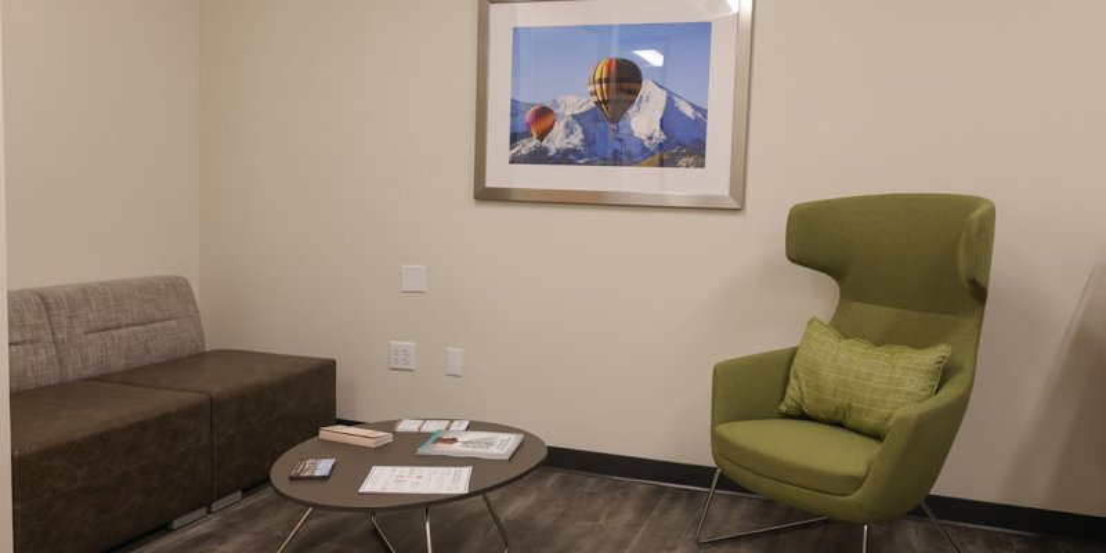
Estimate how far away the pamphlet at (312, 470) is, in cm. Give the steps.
Edges: (292, 469), (334, 468)
True span: about 11.4 cm
Span in pixels = sqrt((334 - 292)^2 + (469 - 468)^2) = 42 px
Focal length: about 870 px
Depth = focal length * true span / span in pixels = 870 * 11.4 / 42 = 236.1 cm
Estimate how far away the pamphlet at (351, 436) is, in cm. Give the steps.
Edges: (318, 430), (391, 441)
True span: about 22.8 cm
Span in pixels = sqrt((391 - 318)^2 + (441 - 430)^2) = 74 px
Depth = focal length * true span / span in pixels = 870 * 22.8 / 74 = 268.1 cm
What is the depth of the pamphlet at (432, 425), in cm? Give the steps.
Edges: (395, 425), (468, 425)
True span: about 23.9 cm
Span in pixels = 468 - 395 = 73 px
Depth = focal length * true span / span in pixels = 870 * 23.9 / 73 = 284.8 cm
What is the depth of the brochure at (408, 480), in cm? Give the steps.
Edges: (363, 481), (469, 481)
True span: about 28.5 cm
Span in pixels = 469 - 363 = 106 px
Depth = focal length * true span / span in pixels = 870 * 28.5 / 106 = 233.9 cm
